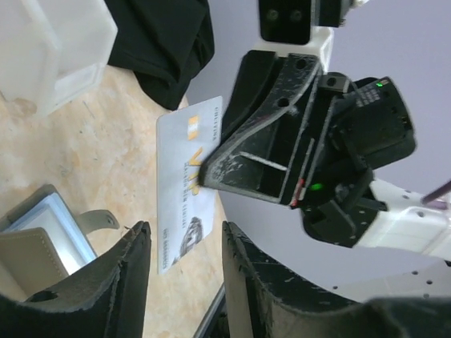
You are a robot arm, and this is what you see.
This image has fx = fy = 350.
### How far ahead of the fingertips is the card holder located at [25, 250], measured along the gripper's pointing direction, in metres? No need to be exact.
About 0.04 m.

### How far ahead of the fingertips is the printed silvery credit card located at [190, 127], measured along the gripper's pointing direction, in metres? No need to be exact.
About 0.05 m.

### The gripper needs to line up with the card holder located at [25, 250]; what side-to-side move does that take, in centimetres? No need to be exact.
11 cm to the left.

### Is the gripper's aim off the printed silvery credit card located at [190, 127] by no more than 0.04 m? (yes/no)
Yes.

